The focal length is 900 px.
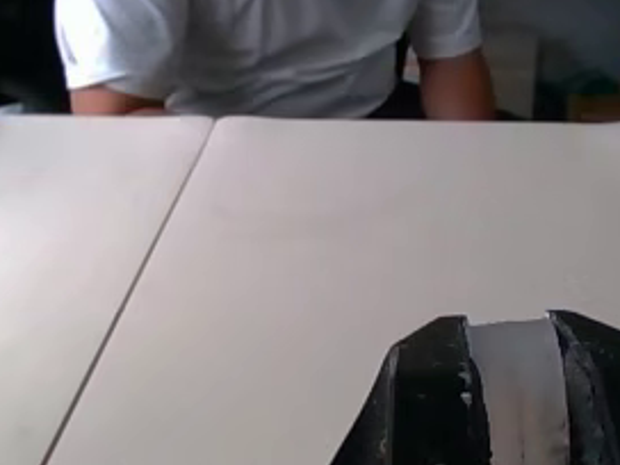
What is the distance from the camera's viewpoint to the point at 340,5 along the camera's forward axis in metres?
1.029

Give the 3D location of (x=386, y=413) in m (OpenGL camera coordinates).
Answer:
(0.007, -0.016, -0.076)

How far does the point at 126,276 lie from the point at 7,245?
8.6cm

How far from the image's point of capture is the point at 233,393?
442mm

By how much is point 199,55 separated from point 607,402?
951 millimetres

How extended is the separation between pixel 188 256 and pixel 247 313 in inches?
2.87

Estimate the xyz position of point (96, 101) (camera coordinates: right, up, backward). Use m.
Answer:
(-0.209, 0.129, -0.931)

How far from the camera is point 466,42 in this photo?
3.728 ft

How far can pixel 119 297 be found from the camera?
0.518 m

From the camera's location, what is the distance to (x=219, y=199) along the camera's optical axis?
0.613m

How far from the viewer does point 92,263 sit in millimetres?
549

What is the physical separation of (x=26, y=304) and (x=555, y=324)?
0.463 m

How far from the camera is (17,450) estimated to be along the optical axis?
415 mm

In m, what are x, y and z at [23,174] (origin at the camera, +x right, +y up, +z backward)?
(-0.195, 0.039, -0.650)

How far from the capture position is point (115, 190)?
0.628 m

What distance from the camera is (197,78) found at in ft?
3.296
